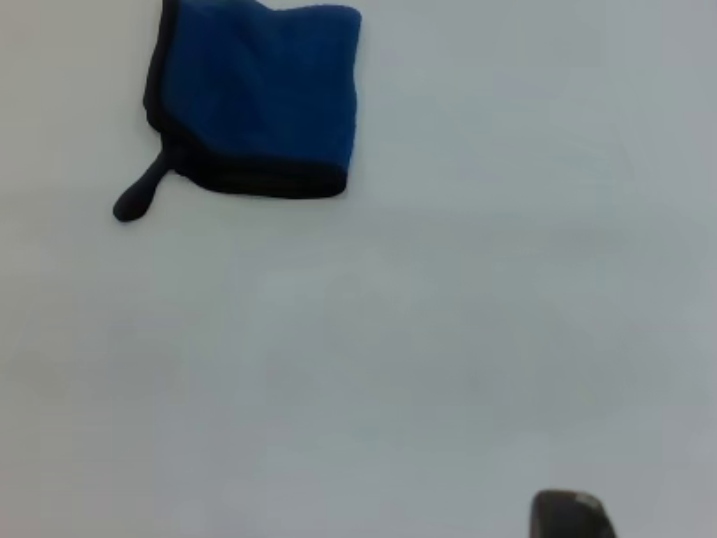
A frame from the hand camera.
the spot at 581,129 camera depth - 564mm
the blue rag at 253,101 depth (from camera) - 555mm
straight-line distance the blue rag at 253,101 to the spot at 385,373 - 161mm
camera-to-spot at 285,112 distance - 552mm
